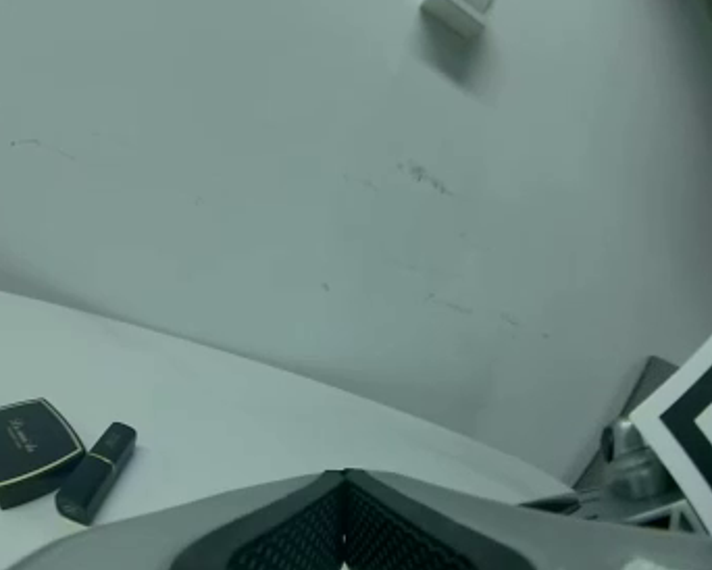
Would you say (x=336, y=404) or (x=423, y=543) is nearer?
(x=423, y=543)

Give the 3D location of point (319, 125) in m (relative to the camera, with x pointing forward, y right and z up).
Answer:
(0.377, -0.045, 0.201)

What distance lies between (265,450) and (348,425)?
0.122 m

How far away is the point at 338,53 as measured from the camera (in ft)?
1.183

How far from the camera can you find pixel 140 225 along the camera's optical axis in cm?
33.9

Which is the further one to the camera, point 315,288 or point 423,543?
point 315,288

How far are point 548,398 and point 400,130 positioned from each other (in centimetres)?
64.1

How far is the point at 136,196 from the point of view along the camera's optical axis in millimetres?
331

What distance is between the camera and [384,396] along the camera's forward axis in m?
0.485

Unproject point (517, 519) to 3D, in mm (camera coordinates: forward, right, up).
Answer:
(62, 42, -58)

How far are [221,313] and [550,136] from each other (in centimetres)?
59.7

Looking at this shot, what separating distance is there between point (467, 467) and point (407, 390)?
0.548ft

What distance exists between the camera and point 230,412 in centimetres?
28.2

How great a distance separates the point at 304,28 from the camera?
342 mm

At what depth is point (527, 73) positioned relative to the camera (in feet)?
1.443

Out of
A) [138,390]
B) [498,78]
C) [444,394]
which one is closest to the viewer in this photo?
[138,390]

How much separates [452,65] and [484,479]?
56.9 centimetres

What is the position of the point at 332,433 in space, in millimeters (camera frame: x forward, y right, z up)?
(318, -26, -162)

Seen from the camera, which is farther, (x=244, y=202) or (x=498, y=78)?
(x=498, y=78)

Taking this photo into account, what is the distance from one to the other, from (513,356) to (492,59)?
1.695 ft

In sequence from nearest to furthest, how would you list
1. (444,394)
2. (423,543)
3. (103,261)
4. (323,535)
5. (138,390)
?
(423,543), (323,535), (138,390), (103,261), (444,394)

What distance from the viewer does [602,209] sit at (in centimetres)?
55.2

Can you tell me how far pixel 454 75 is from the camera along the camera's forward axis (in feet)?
1.338
